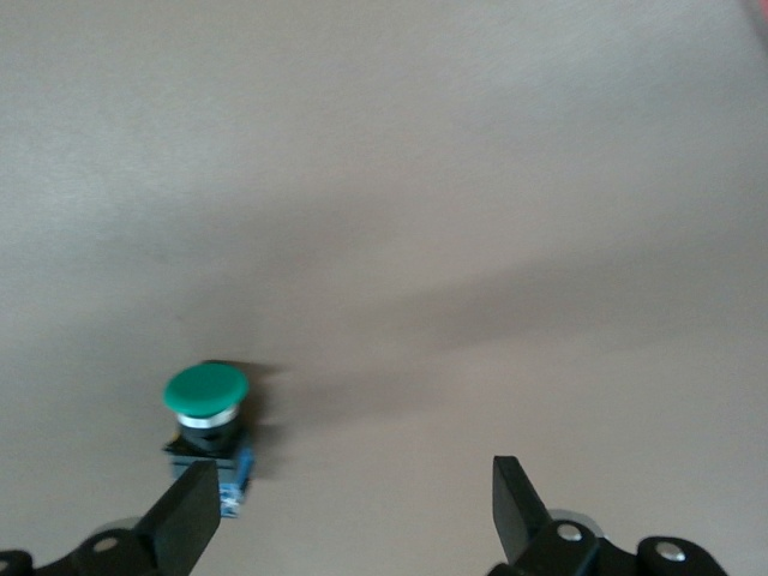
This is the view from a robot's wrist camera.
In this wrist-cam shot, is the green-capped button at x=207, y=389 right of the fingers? no
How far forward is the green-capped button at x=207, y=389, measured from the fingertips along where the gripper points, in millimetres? about 64 millimetres
